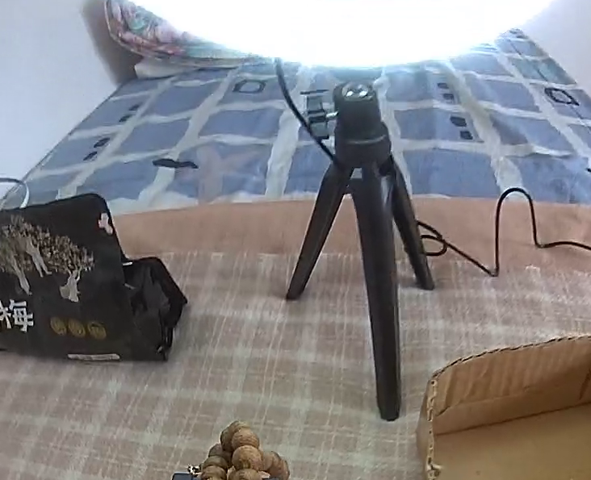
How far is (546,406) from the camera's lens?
0.283m

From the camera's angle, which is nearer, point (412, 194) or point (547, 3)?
point (547, 3)

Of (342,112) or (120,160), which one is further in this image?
(120,160)

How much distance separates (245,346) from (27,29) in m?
0.778

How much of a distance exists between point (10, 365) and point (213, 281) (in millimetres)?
199

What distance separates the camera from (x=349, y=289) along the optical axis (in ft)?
1.340

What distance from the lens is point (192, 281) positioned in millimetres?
435

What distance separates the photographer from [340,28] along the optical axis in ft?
0.717

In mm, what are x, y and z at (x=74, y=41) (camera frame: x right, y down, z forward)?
(-438, -449, 929)

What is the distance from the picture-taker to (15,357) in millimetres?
383

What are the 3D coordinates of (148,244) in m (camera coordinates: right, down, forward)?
(-0.147, 0.002, 0.490)

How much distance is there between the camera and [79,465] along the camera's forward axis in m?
0.288

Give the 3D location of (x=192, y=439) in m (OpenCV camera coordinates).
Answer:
(-0.067, 0.130, 0.303)

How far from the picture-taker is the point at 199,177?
0.617 metres

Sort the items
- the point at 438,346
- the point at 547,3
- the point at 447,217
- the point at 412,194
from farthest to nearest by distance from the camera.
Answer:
the point at 412,194
the point at 447,217
the point at 438,346
the point at 547,3

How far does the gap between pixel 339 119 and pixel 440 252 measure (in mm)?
207

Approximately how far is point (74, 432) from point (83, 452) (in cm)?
2.1

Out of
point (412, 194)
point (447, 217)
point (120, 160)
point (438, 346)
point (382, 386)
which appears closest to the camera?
point (382, 386)

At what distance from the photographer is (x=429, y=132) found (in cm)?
68.4

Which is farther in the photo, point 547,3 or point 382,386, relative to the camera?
point 382,386

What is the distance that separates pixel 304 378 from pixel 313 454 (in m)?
0.062

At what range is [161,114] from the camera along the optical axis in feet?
2.820

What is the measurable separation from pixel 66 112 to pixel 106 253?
2.419 feet
